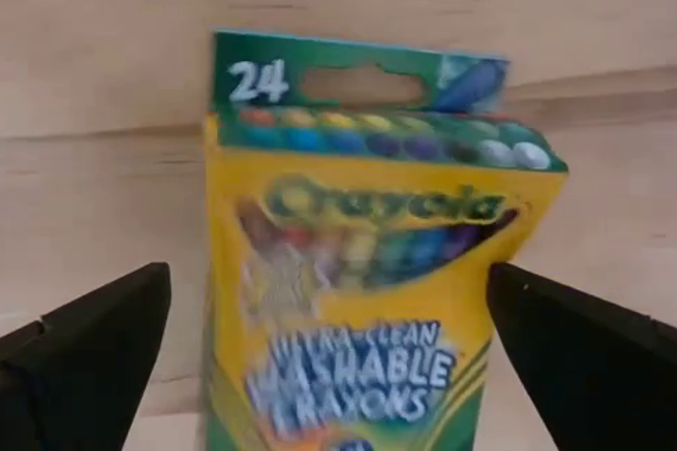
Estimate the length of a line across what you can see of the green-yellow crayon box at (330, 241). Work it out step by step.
Actual size ≈ 7.4 cm
Opposite edges: (209, 240), (521, 244)
Size in pixels = √((521 - 209)² + (244 - 240)²) = 312 px
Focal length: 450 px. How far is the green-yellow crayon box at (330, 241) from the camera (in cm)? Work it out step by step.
Depth = focal length · actual size / size in pixels = 450 · 7.4 / 312 = 10.7 cm
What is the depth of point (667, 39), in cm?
12.1
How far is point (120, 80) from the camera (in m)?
0.12
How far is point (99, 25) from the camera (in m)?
0.11
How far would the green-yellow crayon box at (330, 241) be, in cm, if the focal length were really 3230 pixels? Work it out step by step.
Depth = focal length · actual size / size in pixels = 3230 · 7.4 / 312 = 76.6 cm
